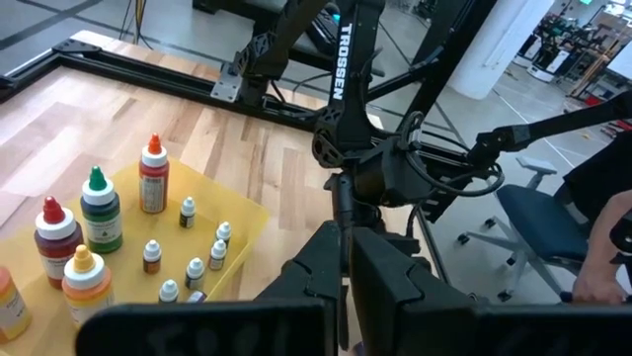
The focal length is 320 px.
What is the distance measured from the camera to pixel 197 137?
586 mm

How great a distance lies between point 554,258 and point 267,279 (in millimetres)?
1720

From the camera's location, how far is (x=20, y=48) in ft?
6.59

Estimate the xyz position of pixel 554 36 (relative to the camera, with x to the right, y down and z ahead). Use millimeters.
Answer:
(3703, -2276, 4970)

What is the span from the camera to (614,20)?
14.806 ft

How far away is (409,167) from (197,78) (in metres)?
0.55

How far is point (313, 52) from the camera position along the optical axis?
98.0cm

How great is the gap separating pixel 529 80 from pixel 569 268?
4.89 m

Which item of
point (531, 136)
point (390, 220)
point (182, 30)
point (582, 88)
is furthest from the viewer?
point (582, 88)

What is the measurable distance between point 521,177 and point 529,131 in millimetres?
2304

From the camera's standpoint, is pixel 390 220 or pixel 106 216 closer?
pixel 106 216

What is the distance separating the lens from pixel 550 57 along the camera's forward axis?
200.77 inches

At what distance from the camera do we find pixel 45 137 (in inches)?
18.50

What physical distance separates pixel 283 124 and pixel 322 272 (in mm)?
669

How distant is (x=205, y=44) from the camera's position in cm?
293.6

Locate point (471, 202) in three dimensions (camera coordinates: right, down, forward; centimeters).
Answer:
(115.3, 16.0, 240.6)

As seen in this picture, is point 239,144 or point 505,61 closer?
point 239,144

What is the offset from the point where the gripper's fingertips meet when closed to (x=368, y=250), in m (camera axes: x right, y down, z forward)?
(0.003, -0.001, -0.028)

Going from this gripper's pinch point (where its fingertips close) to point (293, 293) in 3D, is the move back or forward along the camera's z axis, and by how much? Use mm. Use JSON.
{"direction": "back", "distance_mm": 49}

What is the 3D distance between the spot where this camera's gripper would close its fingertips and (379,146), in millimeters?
284

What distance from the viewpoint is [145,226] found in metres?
0.42

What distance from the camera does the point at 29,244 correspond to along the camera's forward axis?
0.35m

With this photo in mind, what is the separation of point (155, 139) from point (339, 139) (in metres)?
0.22

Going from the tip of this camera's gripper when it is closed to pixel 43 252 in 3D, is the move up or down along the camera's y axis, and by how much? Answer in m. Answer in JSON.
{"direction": "down", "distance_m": 0.046}

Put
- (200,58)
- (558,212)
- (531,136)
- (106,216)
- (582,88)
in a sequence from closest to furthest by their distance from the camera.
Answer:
1. (106,216)
2. (531,136)
3. (558,212)
4. (200,58)
5. (582,88)

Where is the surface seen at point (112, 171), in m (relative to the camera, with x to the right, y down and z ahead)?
(-0.304, -0.014, 0.466)
